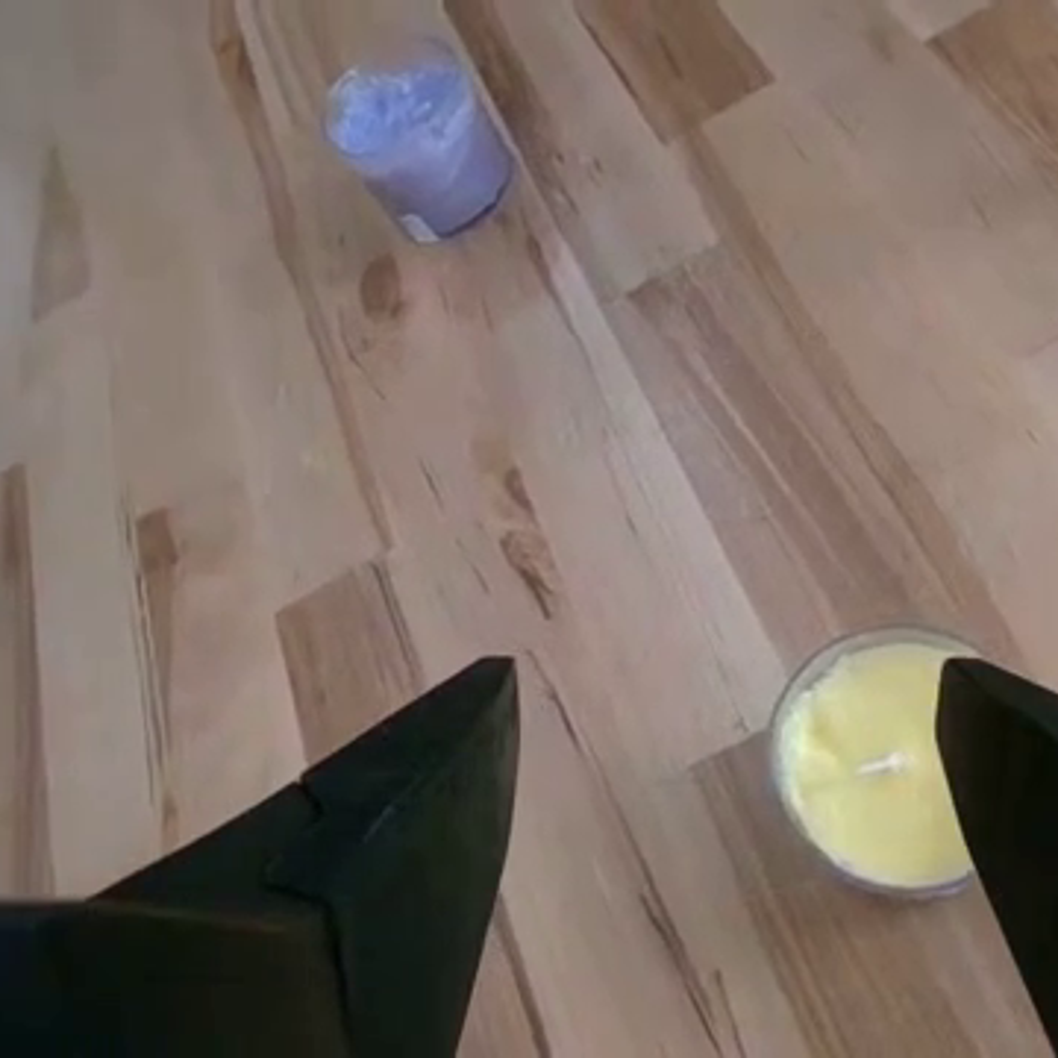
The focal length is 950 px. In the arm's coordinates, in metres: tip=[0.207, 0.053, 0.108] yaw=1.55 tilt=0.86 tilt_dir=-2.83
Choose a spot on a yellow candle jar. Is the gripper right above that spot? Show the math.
Yellow candle jar: pixel (862, 789)
Where the gripper would land: (875, 811)
Offset right in the picture: about -0.002 m
Offset up in the picture: about 0.004 m
Picture right, in the arm's axes = (cos(yaw), sin(yaw)) = (cos(1.55), sin(1.55)) = (0.021, 1.000)
Picture up, in the arm's axes = (-sin(yaw), cos(yaw)) = (-1.000, 0.021)
Move = offset right * picture right + offset up * picture up = -0.002 * (0.021, 1.000) + 0.004 * (-1.000, 0.021) = (-0.004, -0.002) m
New position = tip + move = (0.207, 0.053) + (-0.004, -0.002) = (0.203, 0.051) m
Distance to move = sqrt((-0.004)^2 + (-0.002)^2) = 0.004 m
Lined up (within 0.02 m)? 0.004 < 0.02, so yes
